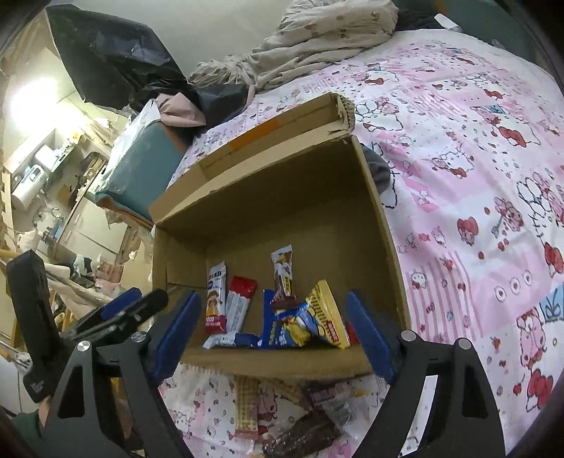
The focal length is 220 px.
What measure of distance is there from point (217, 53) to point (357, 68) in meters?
1.12

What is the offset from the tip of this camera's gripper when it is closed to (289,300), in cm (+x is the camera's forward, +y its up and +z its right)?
(8.8, -3.2, 1.5)

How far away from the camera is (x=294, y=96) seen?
579 mm

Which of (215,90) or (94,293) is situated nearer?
(215,90)

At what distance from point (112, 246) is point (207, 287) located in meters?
2.54

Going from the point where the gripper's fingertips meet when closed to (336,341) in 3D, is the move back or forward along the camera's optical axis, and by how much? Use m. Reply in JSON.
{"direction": "forward", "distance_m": 0.055}

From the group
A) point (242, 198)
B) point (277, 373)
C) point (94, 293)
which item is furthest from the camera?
point (94, 293)

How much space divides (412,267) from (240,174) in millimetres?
216

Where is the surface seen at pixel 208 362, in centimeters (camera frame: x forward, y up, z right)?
(19.5, -13.6, -6.9)

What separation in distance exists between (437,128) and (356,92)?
243 mm

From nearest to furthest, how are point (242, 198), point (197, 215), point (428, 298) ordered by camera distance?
point (428, 298)
point (242, 198)
point (197, 215)

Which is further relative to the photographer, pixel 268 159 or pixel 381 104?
pixel 381 104

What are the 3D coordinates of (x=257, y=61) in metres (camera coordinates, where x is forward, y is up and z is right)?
(0.779, 0.811, -0.075)

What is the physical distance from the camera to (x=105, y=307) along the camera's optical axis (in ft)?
0.59

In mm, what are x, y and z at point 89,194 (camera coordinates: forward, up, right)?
(1907, 485, -2231)

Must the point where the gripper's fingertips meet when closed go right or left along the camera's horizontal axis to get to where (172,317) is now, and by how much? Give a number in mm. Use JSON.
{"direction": "left", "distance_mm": 46}

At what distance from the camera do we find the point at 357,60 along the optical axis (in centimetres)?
51.7

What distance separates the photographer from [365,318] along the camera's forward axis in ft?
0.28

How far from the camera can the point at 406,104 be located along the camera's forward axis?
0.30 meters

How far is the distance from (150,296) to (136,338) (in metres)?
0.10

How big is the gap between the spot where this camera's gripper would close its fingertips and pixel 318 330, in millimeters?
94

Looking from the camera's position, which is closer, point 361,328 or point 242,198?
point 361,328

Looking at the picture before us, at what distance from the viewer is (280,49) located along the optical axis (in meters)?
0.65

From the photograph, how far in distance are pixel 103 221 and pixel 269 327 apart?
9.027 ft

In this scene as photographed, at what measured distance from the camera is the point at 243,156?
1.227 feet

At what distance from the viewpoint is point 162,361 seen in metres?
0.06

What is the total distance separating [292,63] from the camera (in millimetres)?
643
